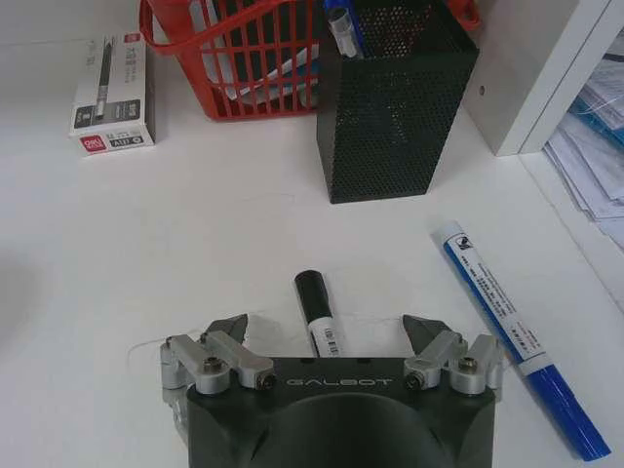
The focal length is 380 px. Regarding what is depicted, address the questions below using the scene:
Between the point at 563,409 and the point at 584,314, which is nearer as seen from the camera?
the point at 563,409

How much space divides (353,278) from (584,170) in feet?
0.626

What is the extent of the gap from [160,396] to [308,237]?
0.415ft

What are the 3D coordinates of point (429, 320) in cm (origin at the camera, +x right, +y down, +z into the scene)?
(6.4, 4.4, 19.9)

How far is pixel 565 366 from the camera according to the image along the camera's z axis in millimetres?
205

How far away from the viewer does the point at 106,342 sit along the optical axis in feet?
0.701

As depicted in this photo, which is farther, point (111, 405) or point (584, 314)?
point (584, 314)

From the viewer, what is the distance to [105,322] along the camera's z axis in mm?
220

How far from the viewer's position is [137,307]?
0.739ft

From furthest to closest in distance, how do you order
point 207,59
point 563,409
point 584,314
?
1. point 207,59
2. point 584,314
3. point 563,409

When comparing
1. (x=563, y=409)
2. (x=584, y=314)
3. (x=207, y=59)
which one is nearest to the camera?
(x=563, y=409)

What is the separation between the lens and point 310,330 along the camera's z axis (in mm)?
206

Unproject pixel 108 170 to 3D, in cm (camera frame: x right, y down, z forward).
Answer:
(-15.2, -5.0, 28.9)

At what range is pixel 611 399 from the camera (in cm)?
19.5

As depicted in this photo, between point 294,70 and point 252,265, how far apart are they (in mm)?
147

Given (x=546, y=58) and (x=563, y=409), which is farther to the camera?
(x=546, y=58)

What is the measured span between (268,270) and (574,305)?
0.608ft

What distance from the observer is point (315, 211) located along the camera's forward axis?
0.265m

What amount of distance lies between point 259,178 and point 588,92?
0.251 metres

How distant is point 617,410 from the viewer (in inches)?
7.57

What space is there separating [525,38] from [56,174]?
1.132 feet

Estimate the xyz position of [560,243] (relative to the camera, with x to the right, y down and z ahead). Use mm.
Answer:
(167, 5, 249)

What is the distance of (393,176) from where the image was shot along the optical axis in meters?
0.252
